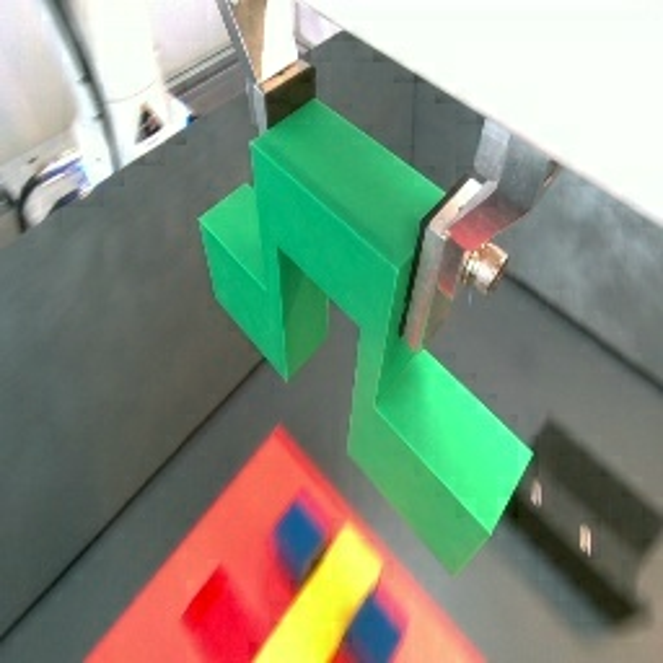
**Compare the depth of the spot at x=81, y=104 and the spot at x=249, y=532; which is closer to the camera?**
spot at x=249, y=532

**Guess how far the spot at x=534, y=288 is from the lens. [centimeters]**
53.5

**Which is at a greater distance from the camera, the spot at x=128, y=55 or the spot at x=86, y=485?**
spot at x=128, y=55

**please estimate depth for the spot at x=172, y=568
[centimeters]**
32.4

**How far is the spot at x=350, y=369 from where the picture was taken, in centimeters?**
48.3

